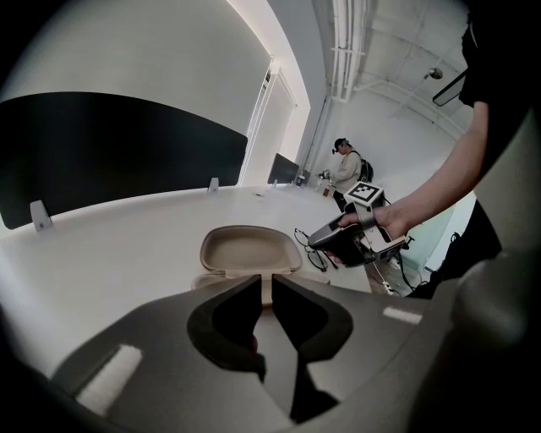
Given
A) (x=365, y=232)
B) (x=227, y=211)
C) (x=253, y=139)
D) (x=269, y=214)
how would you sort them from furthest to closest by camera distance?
(x=253, y=139), (x=269, y=214), (x=227, y=211), (x=365, y=232)

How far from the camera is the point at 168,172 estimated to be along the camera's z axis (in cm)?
30.2

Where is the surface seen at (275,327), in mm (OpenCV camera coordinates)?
(9, 138, 123)

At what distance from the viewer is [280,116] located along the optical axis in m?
1.15

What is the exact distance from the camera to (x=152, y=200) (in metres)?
0.29

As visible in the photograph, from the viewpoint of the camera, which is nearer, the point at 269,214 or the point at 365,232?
the point at 365,232

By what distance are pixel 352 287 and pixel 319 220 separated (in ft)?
1.18

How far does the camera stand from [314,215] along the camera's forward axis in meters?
0.61

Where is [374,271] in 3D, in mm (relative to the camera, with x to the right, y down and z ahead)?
(1768, 952, 1634)

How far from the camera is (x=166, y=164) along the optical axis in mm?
286

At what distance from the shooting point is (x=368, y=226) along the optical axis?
0.18 m

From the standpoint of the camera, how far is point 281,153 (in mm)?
1552

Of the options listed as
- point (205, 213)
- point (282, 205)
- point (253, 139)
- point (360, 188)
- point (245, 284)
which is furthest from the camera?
point (253, 139)

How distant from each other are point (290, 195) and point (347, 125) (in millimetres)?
2798

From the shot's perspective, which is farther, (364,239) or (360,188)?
(360,188)

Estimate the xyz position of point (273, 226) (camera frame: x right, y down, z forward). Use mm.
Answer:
(17, 38, 374)

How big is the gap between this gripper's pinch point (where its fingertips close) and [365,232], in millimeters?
181

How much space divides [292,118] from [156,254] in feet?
6.05

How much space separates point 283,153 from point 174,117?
1480 millimetres

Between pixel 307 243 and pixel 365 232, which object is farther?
pixel 307 243

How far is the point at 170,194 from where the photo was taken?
0.35 metres

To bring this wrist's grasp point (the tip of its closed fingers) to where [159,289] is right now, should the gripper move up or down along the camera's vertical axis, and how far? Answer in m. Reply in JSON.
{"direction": "down", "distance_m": 0.042}

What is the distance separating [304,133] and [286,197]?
1265mm

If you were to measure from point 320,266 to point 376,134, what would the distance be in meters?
3.46

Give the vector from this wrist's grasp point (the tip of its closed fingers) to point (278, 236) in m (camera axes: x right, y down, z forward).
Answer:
(0.011, -0.013, 0.114)

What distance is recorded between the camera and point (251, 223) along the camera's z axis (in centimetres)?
34.9

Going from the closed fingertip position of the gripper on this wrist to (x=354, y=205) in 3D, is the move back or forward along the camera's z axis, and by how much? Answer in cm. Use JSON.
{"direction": "forward", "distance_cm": 10.7}
